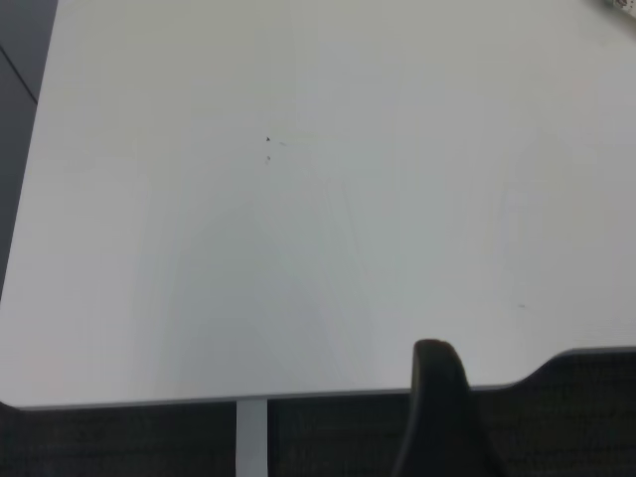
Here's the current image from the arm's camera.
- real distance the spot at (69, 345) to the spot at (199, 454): 97 centimeters.
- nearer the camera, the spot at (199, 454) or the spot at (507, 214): The spot at (507, 214).
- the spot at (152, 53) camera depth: 62 centimeters.
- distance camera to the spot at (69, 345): 49 centimeters.
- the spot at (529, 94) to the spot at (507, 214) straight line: 14 centimeters.
